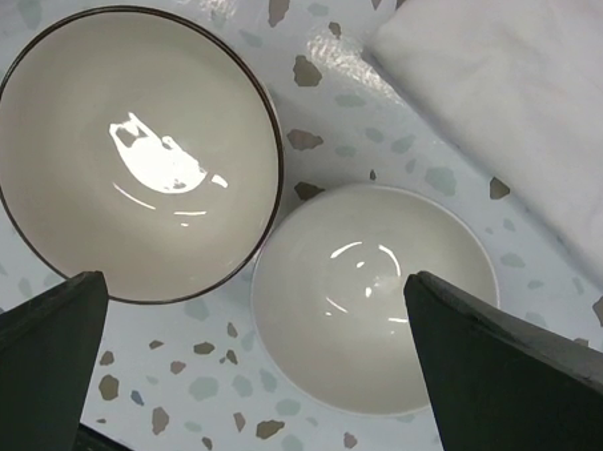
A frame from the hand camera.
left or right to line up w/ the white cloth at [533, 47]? right
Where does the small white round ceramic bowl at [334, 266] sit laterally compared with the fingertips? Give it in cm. right: 5 cm
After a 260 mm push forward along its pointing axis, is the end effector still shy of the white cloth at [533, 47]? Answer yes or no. no
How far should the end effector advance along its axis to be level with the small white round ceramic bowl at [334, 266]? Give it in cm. 10 cm
